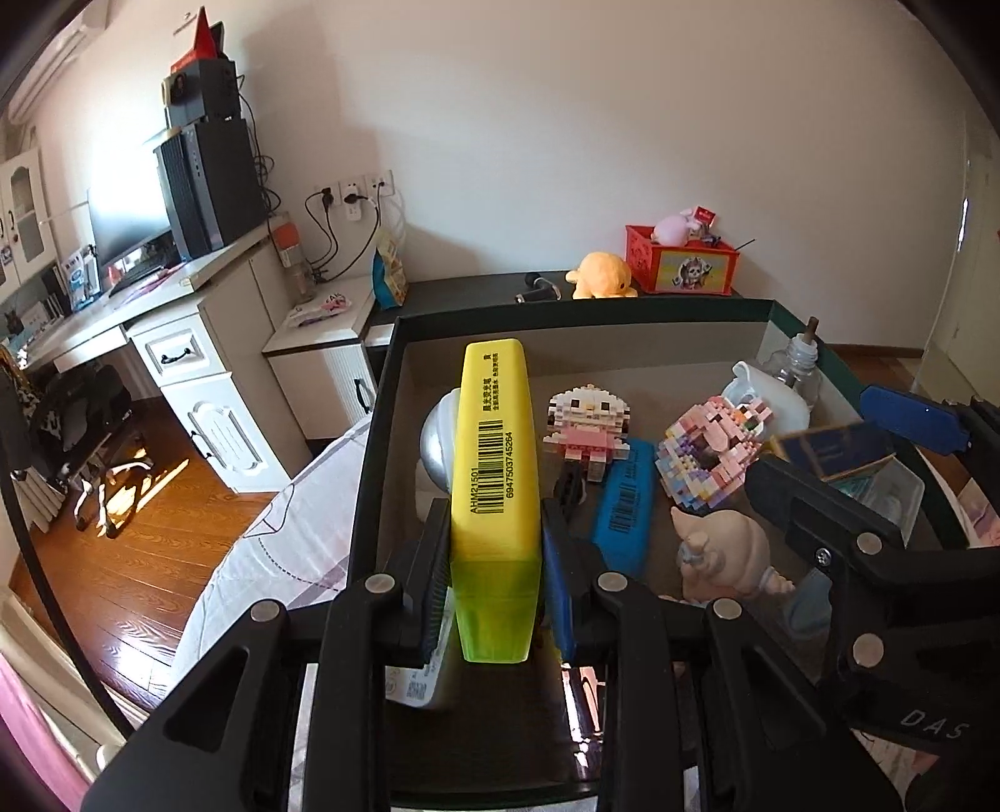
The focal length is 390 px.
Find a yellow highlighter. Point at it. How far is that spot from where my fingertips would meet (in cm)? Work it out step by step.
Where the fingertips would meet: at (490, 511), depth ≈ 13.1 cm
Yellow highlighter: at (494, 475), depth ≈ 11.0 cm
Ahead = object depth − fingertip depth = 11.0 − 13.1 = -2.1 cm
Right of the fingertips ≈ 0.1 cm
Down from the fingertips ≈ -1.6 cm
Distance = √(ahead² + right² + down²) = √((-2.1)² + 0.1² + (-1.6)²) = 2.6 cm
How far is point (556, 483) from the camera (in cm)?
17.4
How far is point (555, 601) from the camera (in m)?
0.081
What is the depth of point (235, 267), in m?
0.786
